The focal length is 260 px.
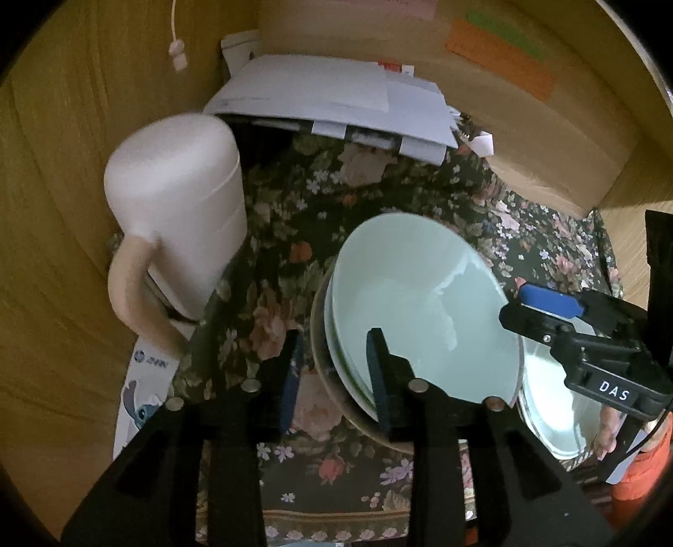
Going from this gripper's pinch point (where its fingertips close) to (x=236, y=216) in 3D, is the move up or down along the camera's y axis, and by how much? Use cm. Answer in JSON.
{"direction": "up", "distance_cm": 6.7}

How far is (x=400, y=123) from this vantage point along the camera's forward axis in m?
0.172

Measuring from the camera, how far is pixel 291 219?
0.264 metres

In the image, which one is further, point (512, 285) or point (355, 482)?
point (512, 285)

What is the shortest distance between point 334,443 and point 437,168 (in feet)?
0.953

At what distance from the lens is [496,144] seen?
34.8 cm

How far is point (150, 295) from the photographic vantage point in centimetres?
15.8

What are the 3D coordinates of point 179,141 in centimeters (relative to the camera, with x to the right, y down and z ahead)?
(-7.6, -6.3, 9.7)

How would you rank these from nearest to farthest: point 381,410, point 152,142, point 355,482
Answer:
point 381,410
point 152,142
point 355,482

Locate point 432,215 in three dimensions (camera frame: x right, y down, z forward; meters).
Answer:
(0.121, -0.069, 0.305)

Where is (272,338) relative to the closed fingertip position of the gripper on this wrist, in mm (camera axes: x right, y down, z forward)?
(-51, 21, 69)

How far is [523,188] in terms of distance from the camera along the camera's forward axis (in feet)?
1.312

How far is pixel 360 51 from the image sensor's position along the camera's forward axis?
0.849 feet

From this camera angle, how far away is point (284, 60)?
0.693 ft

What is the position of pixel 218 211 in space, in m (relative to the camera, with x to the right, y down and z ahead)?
(-0.061, -0.031, 0.121)

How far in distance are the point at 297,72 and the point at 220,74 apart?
0.254 feet

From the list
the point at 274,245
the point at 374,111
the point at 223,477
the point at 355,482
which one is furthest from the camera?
the point at 274,245

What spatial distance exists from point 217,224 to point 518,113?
1.529 feet

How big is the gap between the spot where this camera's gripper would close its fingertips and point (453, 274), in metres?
0.086

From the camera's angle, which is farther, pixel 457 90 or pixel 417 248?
pixel 457 90

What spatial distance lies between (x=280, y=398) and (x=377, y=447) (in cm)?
12.5

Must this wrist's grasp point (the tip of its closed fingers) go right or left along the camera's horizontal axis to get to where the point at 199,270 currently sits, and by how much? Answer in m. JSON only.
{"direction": "left", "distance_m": 0.080}

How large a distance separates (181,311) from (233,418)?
14.9 cm

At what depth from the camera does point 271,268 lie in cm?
22.3

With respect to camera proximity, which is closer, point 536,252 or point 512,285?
point 512,285

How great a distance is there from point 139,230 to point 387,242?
131 millimetres

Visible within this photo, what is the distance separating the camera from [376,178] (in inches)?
10.35
